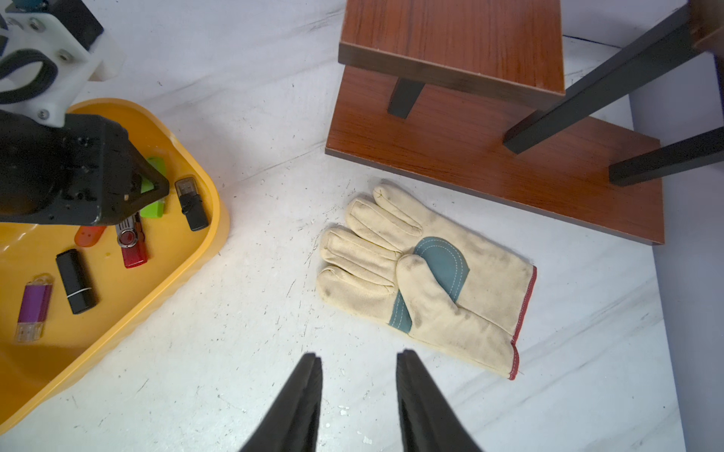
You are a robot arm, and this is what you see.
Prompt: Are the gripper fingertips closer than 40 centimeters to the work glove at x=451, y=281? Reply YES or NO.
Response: YES

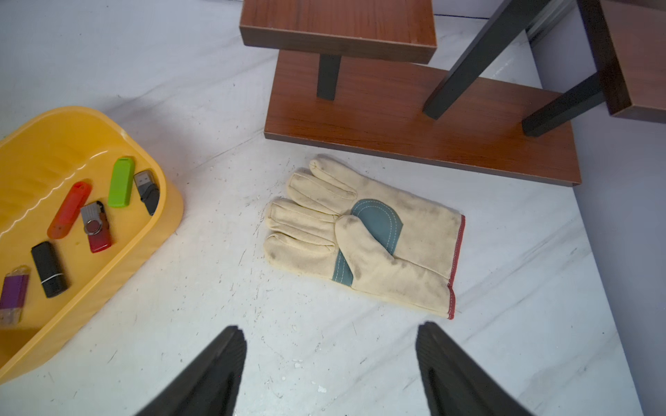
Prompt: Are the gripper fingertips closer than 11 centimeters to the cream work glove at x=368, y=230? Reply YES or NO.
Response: NO

